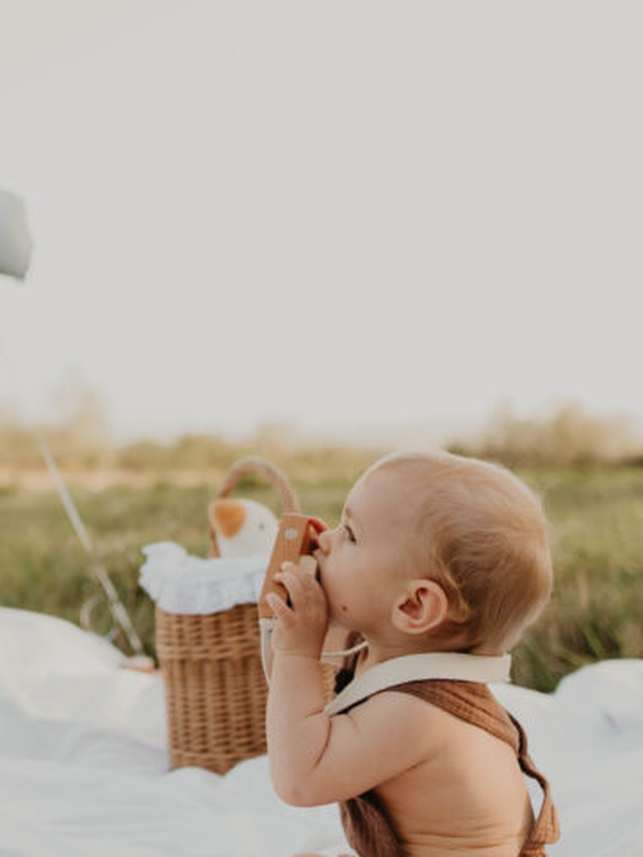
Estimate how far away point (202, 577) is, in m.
2.805
